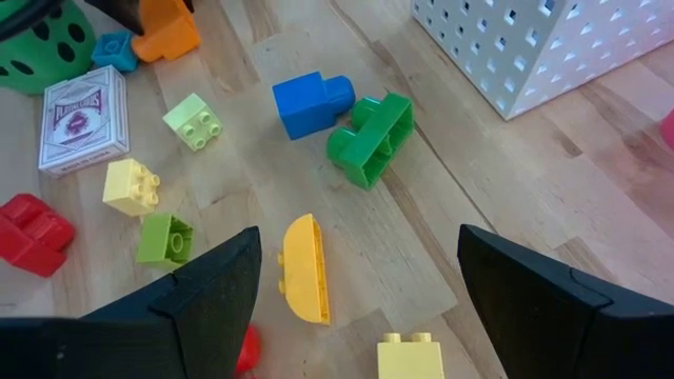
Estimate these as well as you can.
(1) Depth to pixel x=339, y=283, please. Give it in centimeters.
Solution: 22.4 cm or so.
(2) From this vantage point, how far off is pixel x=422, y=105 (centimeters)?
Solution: Roughly 27.2 cm from the viewpoint.
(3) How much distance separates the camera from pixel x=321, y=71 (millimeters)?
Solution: Maybe 303 mm.
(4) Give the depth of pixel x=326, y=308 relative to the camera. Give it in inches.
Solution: Estimated at 8.2 in.
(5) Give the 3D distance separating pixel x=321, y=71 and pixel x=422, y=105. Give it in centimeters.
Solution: That's roughly 9.5 cm.
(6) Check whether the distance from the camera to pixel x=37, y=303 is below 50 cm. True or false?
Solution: True.
